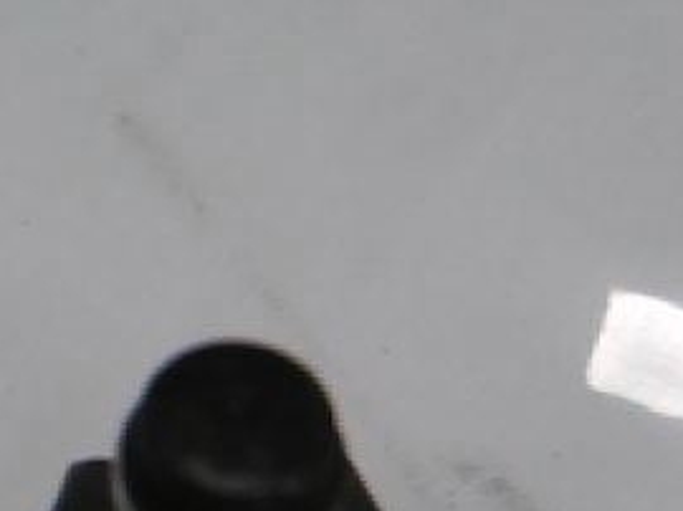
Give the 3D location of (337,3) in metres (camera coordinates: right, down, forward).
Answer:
(-0.001, -0.052, 0.257)

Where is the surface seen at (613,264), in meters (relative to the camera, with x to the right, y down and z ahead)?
(0.046, 0.001, 0.220)

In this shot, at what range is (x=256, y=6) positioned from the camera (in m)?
0.260

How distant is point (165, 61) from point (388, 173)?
0.056 m

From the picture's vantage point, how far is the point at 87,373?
0.739ft

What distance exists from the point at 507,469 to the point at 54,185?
0.344 ft

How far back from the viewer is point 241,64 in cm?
25.3

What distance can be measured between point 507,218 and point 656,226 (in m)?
0.025

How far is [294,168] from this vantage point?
9.44 inches

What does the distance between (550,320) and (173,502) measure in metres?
0.145

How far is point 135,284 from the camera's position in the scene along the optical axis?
0.232 meters

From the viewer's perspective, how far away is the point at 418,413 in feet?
0.699

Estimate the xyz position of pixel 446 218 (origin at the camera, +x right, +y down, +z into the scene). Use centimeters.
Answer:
(1.9, -0.7, 23.0)

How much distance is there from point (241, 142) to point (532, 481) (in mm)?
86

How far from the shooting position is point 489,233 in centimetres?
22.7

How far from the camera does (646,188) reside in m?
0.226

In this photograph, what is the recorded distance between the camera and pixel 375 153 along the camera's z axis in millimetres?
238

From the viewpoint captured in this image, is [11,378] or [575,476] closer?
[575,476]
